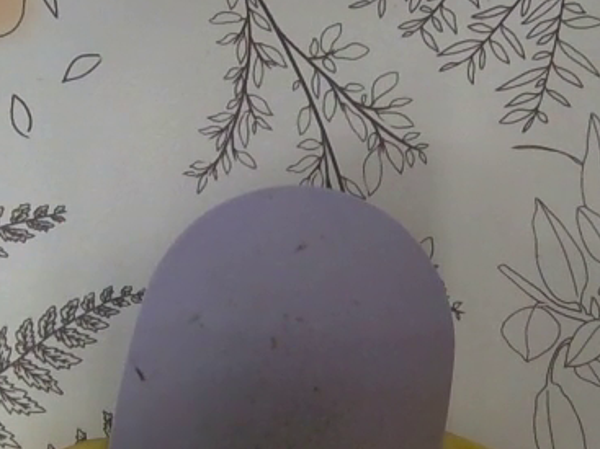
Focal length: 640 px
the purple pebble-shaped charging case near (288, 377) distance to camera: 7.4 cm
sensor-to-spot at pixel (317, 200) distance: 7.9 cm
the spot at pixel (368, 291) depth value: 7.8 cm
